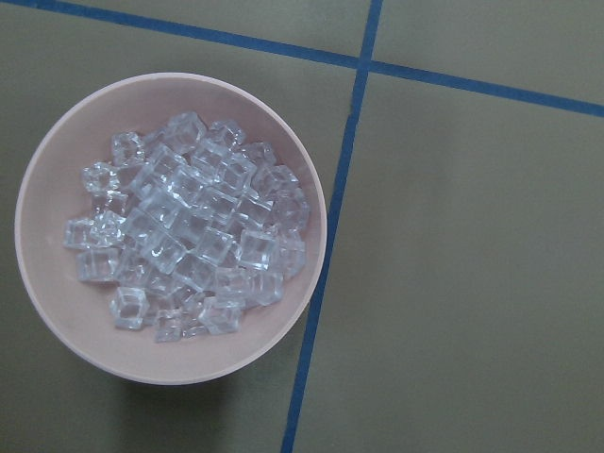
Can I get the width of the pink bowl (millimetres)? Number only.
200
